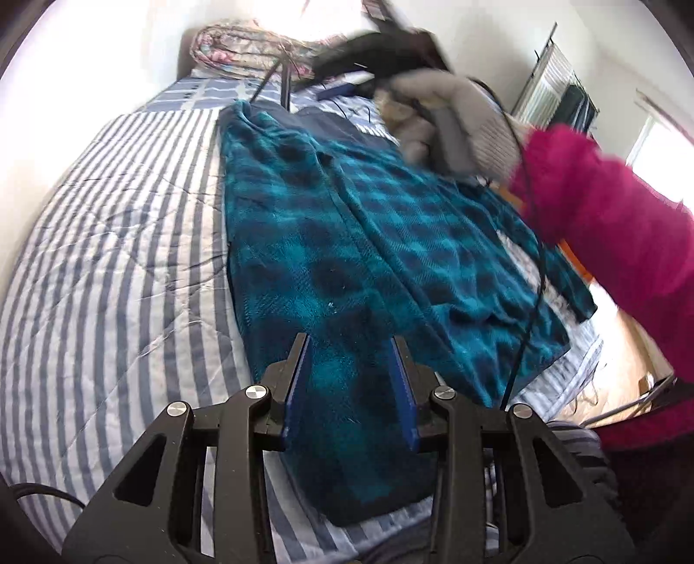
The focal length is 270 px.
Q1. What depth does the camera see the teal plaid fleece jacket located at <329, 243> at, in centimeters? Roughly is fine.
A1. 24 centimeters

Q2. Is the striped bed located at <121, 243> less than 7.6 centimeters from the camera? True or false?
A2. False

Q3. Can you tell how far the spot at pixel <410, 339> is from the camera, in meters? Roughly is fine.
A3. 0.20 meters

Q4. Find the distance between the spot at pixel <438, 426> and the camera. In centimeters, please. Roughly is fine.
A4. 7 centimeters

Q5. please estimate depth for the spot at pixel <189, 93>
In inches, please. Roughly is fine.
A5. 23 inches

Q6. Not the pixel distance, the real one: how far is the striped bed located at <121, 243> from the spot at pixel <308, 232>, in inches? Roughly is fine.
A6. 7 inches

